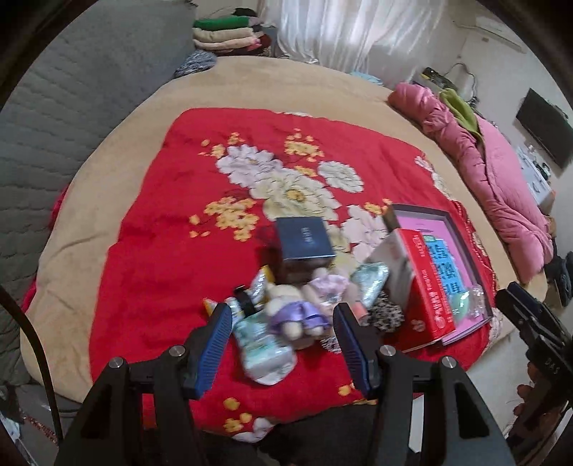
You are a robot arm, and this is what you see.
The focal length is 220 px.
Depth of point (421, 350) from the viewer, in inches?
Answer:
about 11.3 inches
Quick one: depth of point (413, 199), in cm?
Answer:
about 49.5 centimeters
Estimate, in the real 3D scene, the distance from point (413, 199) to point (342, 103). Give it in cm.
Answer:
about 59.9 centimeters
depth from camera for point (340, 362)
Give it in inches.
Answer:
about 10.3 inches
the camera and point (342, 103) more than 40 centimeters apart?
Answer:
yes
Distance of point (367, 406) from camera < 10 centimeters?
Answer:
no
